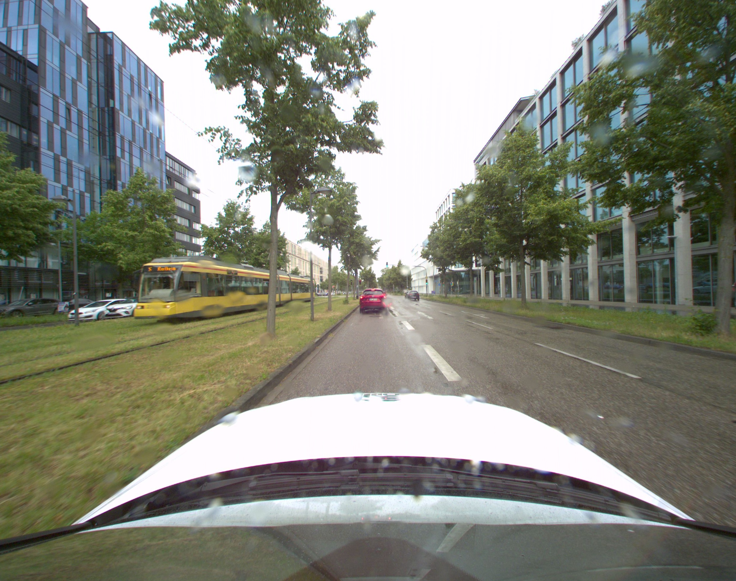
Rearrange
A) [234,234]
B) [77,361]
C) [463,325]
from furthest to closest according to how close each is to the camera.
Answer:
[234,234]
[463,325]
[77,361]

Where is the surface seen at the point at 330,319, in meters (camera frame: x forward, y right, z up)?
(12.20, -1.87, -1.33)

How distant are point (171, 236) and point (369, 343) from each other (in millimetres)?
18059

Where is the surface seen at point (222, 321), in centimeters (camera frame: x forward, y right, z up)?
(1394, -764, -162)

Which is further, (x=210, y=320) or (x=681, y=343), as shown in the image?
(x=210, y=320)

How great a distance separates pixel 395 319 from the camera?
14155mm

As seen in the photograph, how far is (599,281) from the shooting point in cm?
2553

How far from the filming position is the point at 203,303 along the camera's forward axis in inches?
566

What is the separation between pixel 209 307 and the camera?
14.7 m

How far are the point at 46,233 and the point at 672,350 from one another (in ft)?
112

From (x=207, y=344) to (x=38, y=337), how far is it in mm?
7655

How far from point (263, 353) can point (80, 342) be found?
6.70 metres

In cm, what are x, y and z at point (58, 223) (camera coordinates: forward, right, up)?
(2004, -2287, 472)

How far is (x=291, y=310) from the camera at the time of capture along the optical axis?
68.1ft

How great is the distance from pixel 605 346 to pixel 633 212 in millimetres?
6592

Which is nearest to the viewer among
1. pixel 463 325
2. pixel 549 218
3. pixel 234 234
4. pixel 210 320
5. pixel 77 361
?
pixel 77 361

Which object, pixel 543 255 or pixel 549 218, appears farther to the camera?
pixel 543 255

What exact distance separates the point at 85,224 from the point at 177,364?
31.0m

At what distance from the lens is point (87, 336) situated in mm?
9385

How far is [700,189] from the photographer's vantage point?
758 centimetres

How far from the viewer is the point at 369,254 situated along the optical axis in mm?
37946

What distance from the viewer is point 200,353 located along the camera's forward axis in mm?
6485

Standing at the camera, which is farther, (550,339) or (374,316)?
(374,316)
